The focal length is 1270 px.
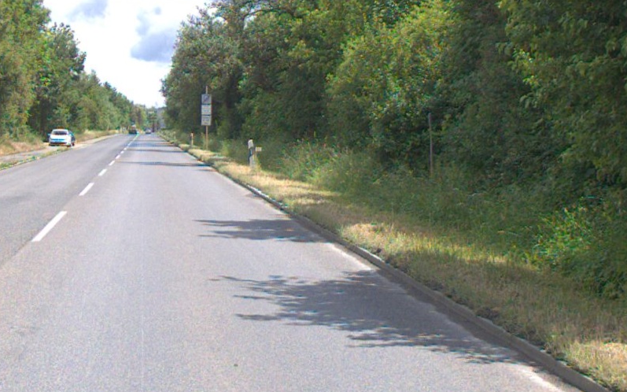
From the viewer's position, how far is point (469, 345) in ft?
31.2

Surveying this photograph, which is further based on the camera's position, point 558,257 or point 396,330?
point 558,257

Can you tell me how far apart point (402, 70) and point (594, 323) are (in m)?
23.2

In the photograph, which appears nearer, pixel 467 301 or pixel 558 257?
pixel 467 301

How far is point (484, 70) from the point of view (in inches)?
938

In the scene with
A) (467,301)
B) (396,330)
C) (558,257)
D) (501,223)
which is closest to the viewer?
(396,330)

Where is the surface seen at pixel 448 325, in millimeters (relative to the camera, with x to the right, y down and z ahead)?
(1077, 993, 10549)

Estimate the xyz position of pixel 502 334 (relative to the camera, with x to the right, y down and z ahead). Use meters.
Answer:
(1.43, 1.00, 10.03)

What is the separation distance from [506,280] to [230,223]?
9352 millimetres

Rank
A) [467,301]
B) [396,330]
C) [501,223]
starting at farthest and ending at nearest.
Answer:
[501,223], [467,301], [396,330]

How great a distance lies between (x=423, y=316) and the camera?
11.0 meters

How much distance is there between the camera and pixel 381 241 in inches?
627

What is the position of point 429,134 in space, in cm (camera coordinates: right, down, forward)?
(238, -124, 2684)

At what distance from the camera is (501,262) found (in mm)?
14458

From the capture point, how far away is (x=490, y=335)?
1007cm

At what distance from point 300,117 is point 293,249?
38.1m

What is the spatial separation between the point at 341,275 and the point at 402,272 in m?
0.76

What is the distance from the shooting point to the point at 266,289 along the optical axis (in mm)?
12495

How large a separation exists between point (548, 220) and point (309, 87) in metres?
34.8

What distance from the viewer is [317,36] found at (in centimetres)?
5152

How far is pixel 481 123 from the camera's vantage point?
23811 millimetres

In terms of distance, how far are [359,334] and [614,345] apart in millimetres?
2228
